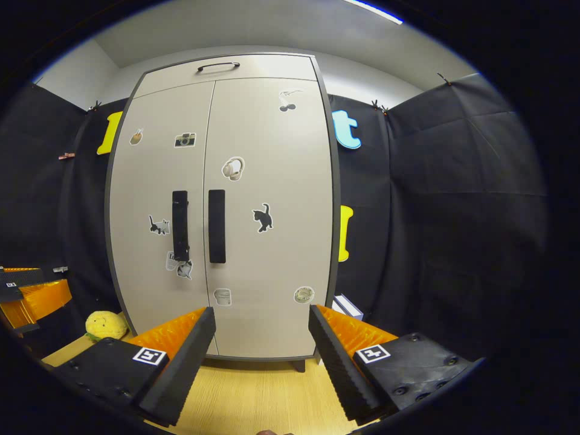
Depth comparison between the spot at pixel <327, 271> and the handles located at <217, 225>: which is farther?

The spot at pixel <327, 271>

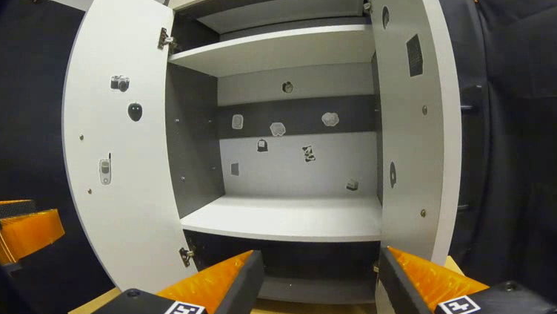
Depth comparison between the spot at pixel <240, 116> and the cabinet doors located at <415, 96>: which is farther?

The spot at pixel <240, 116>

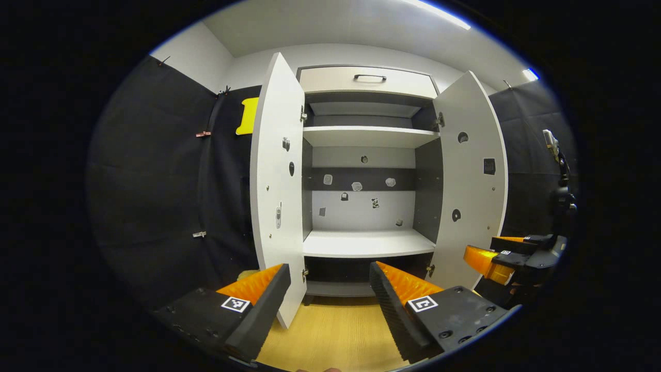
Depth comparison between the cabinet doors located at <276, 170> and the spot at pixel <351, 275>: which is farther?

The spot at pixel <351, 275>

